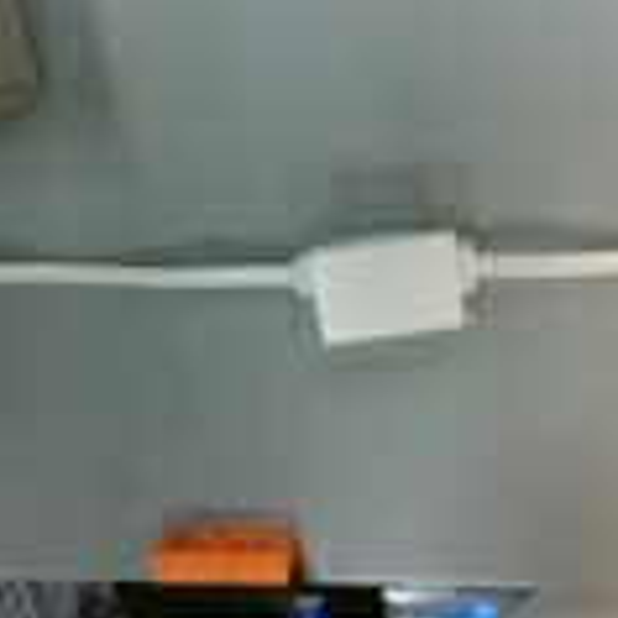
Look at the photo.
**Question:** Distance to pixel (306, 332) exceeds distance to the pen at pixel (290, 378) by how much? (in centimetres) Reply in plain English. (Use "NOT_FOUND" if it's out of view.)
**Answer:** NOT_FOUND

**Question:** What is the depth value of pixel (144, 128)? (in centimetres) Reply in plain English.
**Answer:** Estimated at 26.3cm.

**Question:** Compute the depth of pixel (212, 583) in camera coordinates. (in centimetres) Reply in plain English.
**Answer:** 31.9cm from the camera.

